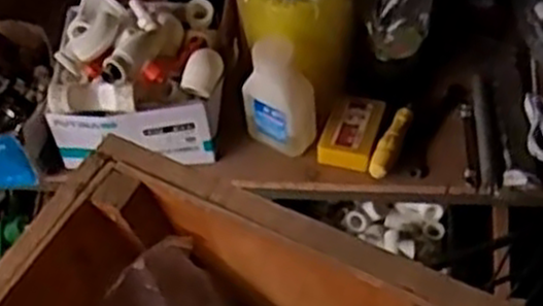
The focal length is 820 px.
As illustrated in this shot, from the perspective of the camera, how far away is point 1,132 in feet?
3.323

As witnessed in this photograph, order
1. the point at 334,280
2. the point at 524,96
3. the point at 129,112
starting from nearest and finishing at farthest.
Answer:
the point at 334,280
the point at 129,112
the point at 524,96

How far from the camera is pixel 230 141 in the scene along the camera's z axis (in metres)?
1.062

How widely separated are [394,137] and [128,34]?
353 mm

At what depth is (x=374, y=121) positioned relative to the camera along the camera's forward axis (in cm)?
105.2

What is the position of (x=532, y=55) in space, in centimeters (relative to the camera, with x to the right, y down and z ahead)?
(35.5, -13.2, 112.8)

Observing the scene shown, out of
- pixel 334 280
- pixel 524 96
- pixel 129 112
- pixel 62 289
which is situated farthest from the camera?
pixel 524 96

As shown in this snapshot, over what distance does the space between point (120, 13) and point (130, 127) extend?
0.149 m

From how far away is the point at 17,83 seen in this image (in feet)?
3.483

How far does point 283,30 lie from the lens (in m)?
0.974

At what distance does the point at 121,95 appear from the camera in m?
0.971

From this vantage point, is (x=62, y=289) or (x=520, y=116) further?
(x=520, y=116)

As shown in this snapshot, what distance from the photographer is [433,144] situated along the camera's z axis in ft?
3.444

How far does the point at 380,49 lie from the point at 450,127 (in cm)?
13.6

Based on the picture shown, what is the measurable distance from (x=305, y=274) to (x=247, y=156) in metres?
0.650

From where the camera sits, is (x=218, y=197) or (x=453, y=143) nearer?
(x=218, y=197)

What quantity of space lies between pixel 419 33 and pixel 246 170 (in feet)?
0.911

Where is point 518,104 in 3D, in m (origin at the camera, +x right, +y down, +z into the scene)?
(0.323, -0.062, 1.074)

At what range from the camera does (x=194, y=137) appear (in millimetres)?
1013

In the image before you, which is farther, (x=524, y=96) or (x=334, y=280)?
(x=524, y=96)

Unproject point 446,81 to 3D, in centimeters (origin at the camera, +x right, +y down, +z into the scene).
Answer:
(23.8, -9.5, 112.0)

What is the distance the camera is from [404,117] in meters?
1.059

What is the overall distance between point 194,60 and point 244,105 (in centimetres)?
9.0
